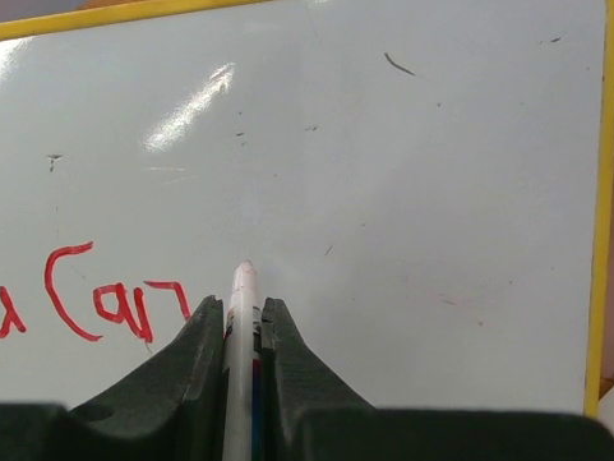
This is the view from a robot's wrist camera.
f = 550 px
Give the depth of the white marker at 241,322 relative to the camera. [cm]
14.1 cm.

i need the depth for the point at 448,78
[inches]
8.1 in.

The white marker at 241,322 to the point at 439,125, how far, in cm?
11.6 cm.

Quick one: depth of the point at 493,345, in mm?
240 mm.

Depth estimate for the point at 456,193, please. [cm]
22.0 cm.

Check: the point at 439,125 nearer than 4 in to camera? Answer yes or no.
No.

